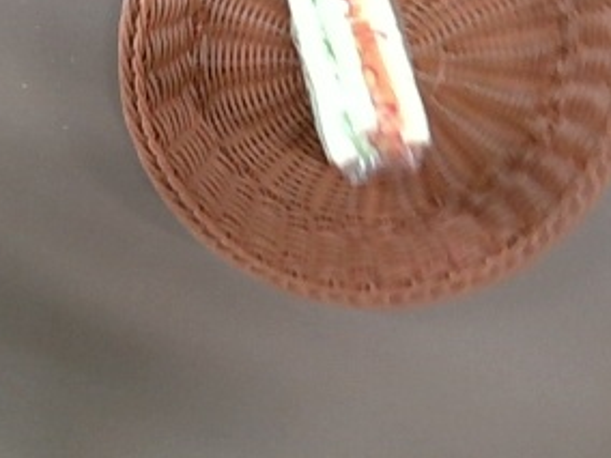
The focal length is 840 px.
Input: Find the distance between pixel x=37, y=403 and the camera. Report lengths in mm.
Output: 602 mm
Input: Compare pixel x=336, y=435 with pixel x=11, y=121: which one is closer to the camera?
Output: pixel x=11, y=121
Input: Determine the distance from pixel x=177, y=295 to pixel x=123, y=381. Report lengths in mm.
Output: 81 mm
Input: how far is pixel x=37, y=403 from pixel x=336, y=435 in real life
Report lengths in mm.
Output: 220 mm
Input: I want to know how far pixel x=177, y=295 is from the camera. Report lengths in mm.
Output: 572 mm
Input: what is distance of pixel x=467, y=304 to the camera
Report lengths in mm.
Output: 577 mm
